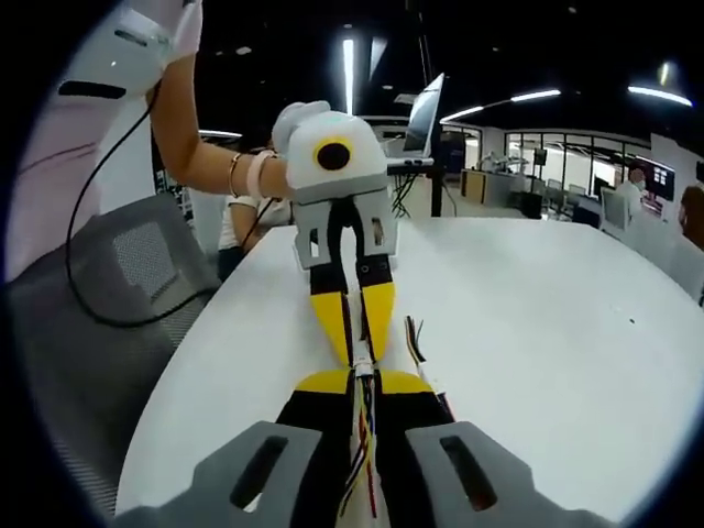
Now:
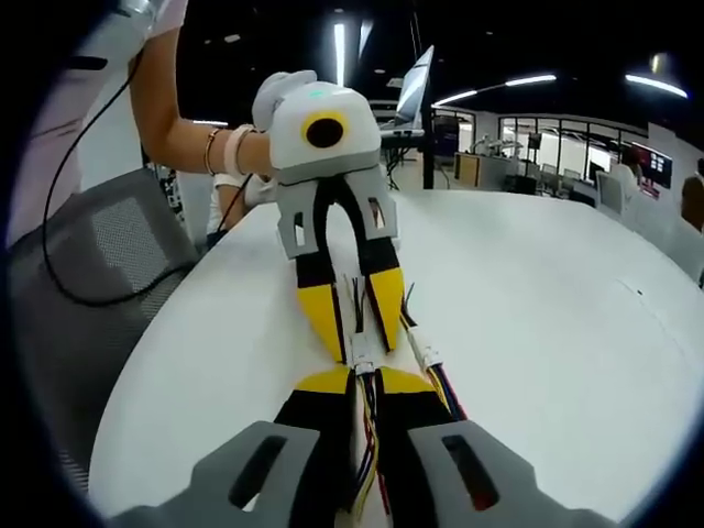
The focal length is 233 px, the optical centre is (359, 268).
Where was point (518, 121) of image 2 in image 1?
[524, 136]
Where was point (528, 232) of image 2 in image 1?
[529, 259]
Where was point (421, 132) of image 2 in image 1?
[431, 161]
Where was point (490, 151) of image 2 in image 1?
[496, 167]
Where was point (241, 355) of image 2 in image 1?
[273, 376]
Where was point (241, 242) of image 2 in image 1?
[260, 266]
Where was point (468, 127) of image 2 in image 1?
[474, 142]
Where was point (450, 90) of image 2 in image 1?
[457, 106]
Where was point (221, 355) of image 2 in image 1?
[254, 376]
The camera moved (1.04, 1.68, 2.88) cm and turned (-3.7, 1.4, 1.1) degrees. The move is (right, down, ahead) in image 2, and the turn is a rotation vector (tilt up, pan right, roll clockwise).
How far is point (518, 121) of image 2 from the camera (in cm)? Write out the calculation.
Same point in image 1: (524, 136)
Lens distortion: too large to triangulate
Depth ~ 449.3 cm
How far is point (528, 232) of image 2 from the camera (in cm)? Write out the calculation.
Same point in image 1: (529, 259)
Lens distortion: too large to triangulate
Depth ~ 30.9 cm
